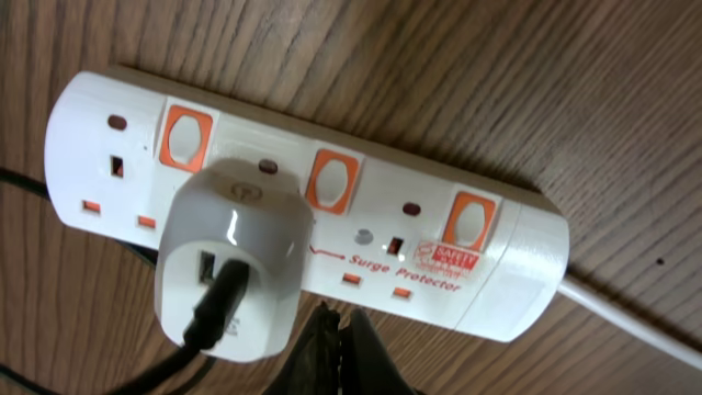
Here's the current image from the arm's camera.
<question>i need the depth for the spot at column 346, row 241</question>
<answer>Somewhere near 13.9 cm.</answer>
<question>depth from camera for the spot at column 155, row 359</question>
<answer>Depth: 22.1 cm.</answer>
<question>Find the distance between the spot at column 100, row 27 and the camera.</question>
<answer>The depth is 13.3 cm.</answer>
<question>Depth estimate for the spot at column 151, row 353, please.</question>
<answer>Looks like 21.9 cm.</answer>
<question>distance from camera to the spot at column 208, row 225?</question>
<answer>Looks like 10.2 cm.</answer>
